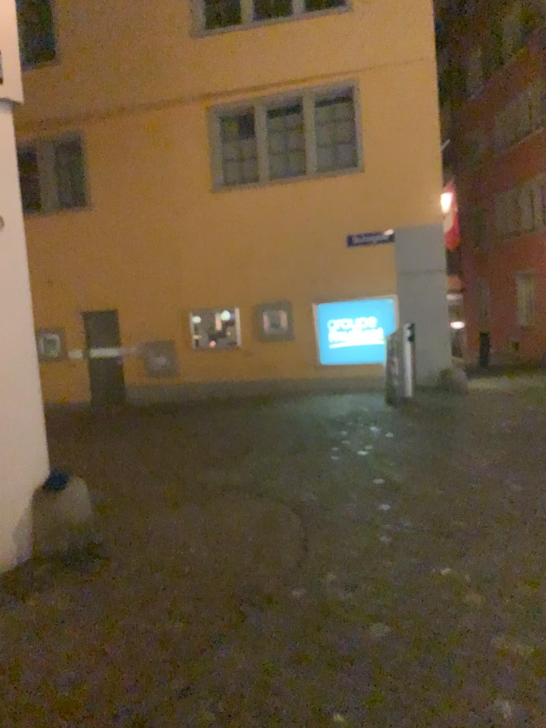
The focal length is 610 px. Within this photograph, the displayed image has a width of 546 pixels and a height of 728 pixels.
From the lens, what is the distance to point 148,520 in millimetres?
4660

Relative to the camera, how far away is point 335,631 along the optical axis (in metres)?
2.94

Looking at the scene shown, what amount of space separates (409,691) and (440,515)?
208 centimetres

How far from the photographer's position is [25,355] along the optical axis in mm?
4074

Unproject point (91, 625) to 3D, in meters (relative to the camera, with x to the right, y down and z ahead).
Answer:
(-0.94, 1.40, 3.19)

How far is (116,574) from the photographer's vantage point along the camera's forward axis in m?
3.76

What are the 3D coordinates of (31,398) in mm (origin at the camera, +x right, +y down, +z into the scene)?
(-1608, 281, 4109)

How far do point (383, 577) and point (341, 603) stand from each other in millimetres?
374

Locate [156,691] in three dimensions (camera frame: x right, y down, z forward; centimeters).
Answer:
(-49, 143, 263)

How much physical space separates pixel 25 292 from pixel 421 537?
3.05 m

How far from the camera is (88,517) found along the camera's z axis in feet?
13.9

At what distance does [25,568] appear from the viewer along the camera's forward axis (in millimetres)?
3887

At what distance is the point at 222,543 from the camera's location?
418 centimetres

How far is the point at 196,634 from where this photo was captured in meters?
3.04

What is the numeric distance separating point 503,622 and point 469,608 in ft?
0.63

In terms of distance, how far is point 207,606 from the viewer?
10.9 ft
